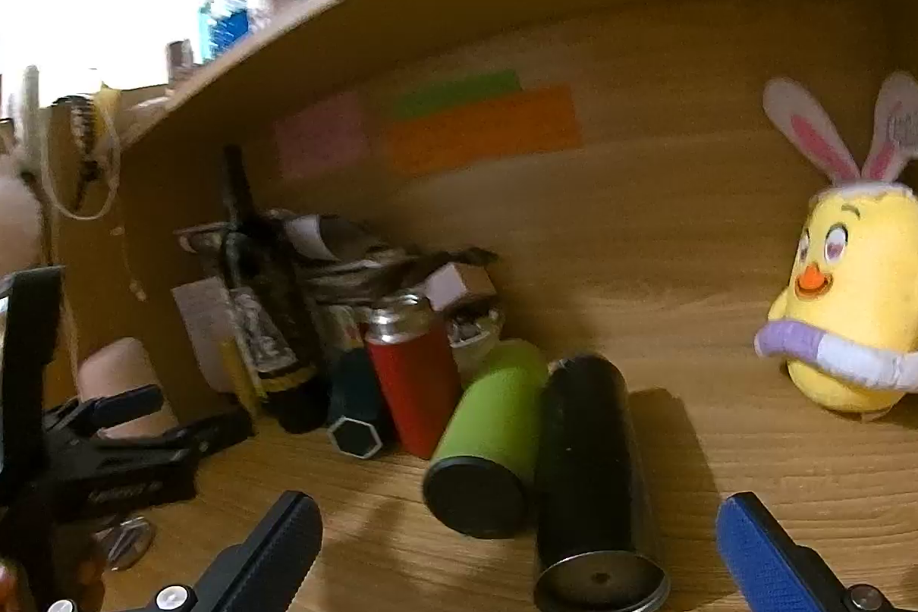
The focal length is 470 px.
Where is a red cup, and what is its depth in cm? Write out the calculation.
Pixel: (413, 387)
Opposite edges: (381, 388), (454, 363)
Apparent size = sqrt((454 - 381)^2 + (388 - 363)^2) = 77 px
Real size: about 6.0 cm
Distance from the camera = focal length * real size / apparent size = 470 * 6.0 / 77 = 36.6 cm
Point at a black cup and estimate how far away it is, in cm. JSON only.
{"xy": [588, 470], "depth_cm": 23.7}
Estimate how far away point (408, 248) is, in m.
0.520
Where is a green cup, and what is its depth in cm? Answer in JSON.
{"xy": [489, 440], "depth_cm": 27.6}
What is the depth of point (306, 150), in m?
0.507
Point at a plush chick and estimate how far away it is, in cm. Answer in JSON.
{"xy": [861, 311], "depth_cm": 24.8}
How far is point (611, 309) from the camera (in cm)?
48.1
